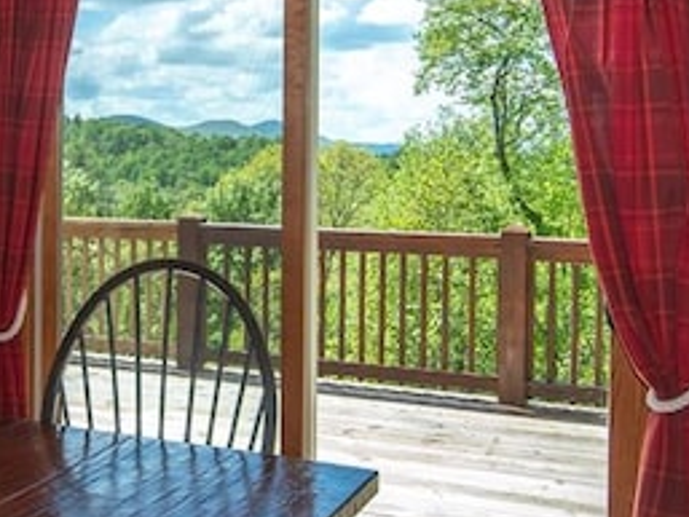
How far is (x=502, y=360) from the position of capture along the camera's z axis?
5074 mm

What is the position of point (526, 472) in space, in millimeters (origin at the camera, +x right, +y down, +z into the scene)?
(626, 752, 4394)

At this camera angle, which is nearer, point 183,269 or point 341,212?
point 183,269

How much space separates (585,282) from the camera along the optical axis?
489 centimetres

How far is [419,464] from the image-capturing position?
14.6ft

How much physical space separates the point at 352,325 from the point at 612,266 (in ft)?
8.67

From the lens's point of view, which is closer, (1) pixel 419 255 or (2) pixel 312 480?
(2) pixel 312 480

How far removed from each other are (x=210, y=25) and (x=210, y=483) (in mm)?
1608

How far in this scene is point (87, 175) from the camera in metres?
3.43

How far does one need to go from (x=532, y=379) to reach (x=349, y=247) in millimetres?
908

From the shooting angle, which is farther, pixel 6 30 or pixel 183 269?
pixel 6 30

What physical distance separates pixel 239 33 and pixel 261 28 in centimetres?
8

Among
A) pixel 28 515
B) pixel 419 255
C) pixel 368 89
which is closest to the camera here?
pixel 28 515

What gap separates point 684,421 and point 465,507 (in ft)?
5.04

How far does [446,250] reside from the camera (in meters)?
4.98

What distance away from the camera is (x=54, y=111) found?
125 inches

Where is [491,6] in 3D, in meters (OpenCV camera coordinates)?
(0.48, -0.83, 3.91)

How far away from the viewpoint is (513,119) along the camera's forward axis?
159 inches

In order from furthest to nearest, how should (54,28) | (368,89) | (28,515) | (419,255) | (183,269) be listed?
(419,255) > (368,89) > (54,28) > (183,269) > (28,515)

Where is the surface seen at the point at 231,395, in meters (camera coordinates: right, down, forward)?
(-0.38, 0.46, 3.96)

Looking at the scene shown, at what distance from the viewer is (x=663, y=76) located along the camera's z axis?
261 centimetres

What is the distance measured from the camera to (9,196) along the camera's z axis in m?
3.18

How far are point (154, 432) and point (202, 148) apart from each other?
103cm
